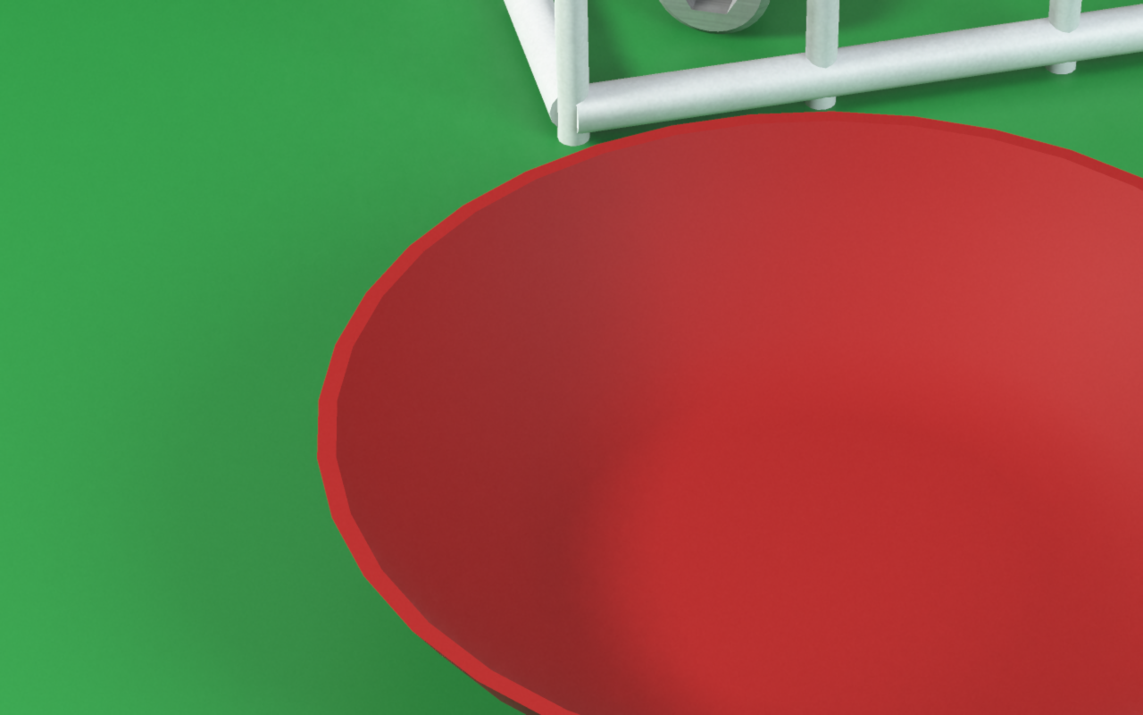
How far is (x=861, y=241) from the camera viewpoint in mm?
610

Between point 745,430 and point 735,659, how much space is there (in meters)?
0.057

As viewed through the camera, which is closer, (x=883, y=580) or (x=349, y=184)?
(x=883, y=580)

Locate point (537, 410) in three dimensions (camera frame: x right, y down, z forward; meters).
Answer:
(-0.006, 0.009, 0.587)

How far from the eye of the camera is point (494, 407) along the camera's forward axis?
583 millimetres

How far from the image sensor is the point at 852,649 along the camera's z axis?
550 millimetres

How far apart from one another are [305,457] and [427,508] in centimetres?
4.6

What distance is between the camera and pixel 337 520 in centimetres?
52.9

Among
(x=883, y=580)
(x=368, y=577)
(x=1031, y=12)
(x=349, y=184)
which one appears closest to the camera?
(x=368, y=577)

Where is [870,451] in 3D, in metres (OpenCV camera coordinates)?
(0.051, 0.016, 0.588)

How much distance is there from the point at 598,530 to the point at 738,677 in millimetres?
42

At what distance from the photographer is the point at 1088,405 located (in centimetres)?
58.8

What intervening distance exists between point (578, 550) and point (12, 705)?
9.6cm

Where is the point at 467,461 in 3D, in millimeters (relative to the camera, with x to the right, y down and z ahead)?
(-17, 17, 572)

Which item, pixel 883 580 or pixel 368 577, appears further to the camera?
pixel 883 580

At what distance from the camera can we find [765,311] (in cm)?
60.8

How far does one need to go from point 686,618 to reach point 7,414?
0.132 metres

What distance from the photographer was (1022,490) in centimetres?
58.0

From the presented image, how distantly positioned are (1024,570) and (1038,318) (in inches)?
2.16

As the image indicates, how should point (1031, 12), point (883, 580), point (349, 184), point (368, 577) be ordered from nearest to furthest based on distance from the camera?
point (368, 577) < point (883, 580) < point (349, 184) < point (1031, 12)

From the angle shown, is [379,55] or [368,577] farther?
[379,55]

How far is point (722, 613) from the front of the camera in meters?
0.557

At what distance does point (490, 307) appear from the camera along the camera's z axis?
23.23 inches
